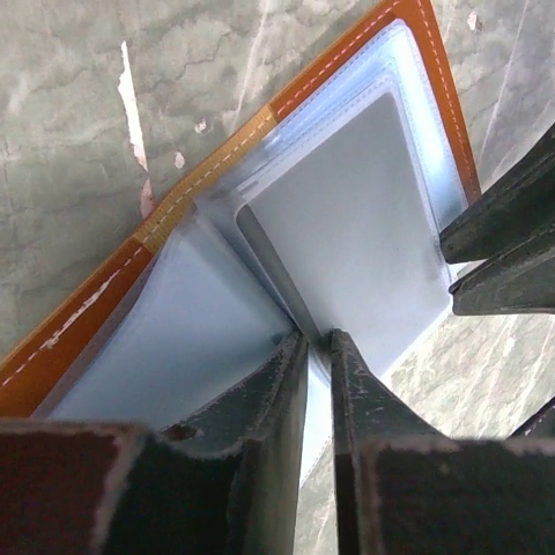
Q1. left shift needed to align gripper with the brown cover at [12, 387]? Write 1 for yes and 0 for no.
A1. 1

